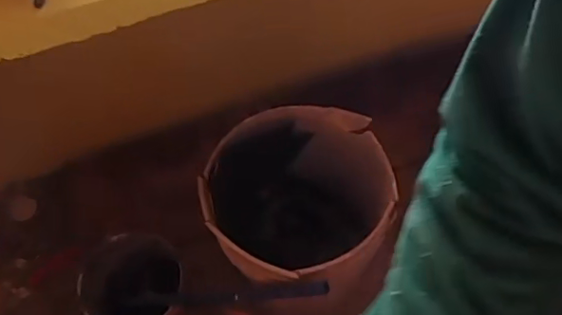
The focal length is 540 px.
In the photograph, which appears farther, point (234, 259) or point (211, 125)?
point (211, 125)

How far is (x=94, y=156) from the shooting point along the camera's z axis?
4.445 feet

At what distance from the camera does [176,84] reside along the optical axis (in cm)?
134.5

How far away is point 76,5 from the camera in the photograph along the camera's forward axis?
2.218 feet

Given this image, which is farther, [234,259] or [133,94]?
[133,94]

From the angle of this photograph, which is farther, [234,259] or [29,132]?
[29,132]

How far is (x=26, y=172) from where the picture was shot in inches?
51.54

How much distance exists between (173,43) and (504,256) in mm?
1111

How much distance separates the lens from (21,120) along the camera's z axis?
1271 mm

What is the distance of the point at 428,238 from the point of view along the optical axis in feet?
0.92

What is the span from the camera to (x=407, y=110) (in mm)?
1251

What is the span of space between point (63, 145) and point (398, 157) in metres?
0.81

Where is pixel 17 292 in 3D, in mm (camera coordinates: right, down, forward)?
(-570, 293, 1177)

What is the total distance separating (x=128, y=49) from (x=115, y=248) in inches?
18.05

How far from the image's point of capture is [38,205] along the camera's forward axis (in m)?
1.31

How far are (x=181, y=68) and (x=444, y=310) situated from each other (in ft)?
3.76

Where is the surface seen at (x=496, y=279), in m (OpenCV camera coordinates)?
(0.103, 0.058, 0.260)

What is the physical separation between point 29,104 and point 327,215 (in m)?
0.74

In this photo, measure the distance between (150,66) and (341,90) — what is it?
18.16 inches

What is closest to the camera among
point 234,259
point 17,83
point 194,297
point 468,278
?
point 468,278

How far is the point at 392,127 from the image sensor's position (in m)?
1.26

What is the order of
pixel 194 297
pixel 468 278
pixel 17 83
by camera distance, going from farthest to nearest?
1. pixel 17 83
2. pixel 194 297
3. pixel 468 278

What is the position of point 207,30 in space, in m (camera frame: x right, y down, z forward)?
(-0.170, -0.294, 1.261)
